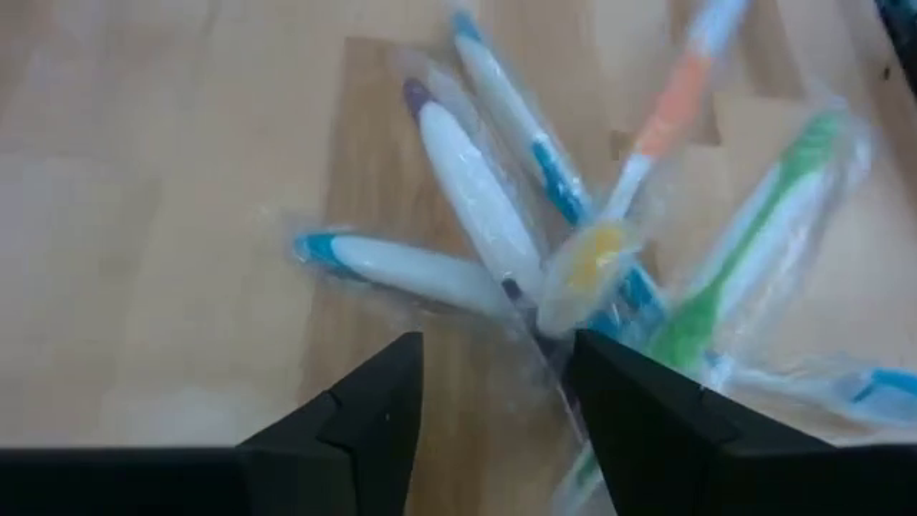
Input: Left or right: where is the green toothbrush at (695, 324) relative to the jaws?
Output: right
Input: Give the vertical distance between the gripper's pointing direction and the green toothbrush in the hand-mounted camera view. Report lengths in centimeters. Use signs: + is down.
Output: -0.3
